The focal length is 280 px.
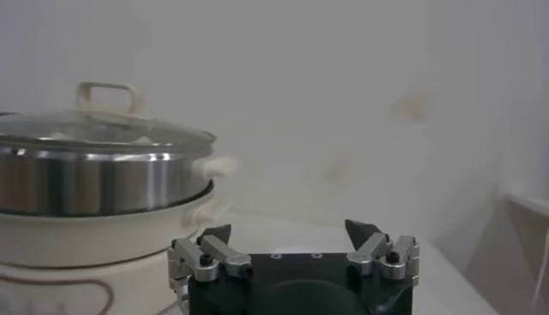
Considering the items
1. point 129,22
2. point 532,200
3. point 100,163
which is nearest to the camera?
point 100,163

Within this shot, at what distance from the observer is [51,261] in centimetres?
27.2

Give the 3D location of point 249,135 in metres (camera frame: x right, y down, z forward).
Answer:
(-0.069, -0.068, 0.716)

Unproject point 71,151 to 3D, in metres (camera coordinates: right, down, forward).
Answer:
(-0.185, -0.010, 0.252)

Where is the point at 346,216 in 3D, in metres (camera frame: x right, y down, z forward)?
(0.176, 0.134, 0.708)

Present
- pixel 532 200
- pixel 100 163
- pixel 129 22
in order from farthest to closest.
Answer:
pixel 129 22 → pixel 532 200 → pixel 100 163

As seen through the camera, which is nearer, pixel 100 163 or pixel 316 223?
pixel 100 163

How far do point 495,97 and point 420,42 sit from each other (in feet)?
0.672

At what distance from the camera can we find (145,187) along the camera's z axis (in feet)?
0.957

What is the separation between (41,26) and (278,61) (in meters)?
0.633

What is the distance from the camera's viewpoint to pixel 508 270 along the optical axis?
66.5cm

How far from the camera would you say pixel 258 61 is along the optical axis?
0.686 meters

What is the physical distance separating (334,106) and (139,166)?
49.7cm

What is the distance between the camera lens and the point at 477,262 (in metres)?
0.678

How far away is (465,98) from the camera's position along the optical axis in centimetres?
62.9

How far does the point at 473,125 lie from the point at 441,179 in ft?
0.459

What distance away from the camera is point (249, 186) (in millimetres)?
732

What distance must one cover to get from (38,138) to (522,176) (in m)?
0.864

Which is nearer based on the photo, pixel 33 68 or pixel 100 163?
pixel 100 163

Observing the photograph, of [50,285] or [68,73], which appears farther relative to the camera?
[68,73]

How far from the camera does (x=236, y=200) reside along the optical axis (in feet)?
2.435

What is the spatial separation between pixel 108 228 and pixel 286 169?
18.73 inches

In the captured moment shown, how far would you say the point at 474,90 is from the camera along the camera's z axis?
2.049 ft
